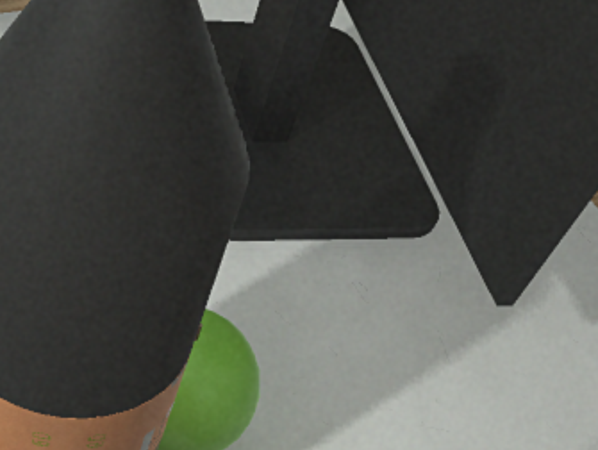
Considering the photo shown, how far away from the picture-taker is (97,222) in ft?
0.773

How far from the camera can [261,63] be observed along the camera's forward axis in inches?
24.79

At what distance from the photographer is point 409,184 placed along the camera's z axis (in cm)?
65.8

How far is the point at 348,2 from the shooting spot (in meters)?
0.575

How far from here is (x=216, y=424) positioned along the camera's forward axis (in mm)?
428

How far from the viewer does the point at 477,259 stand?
0.451 meters
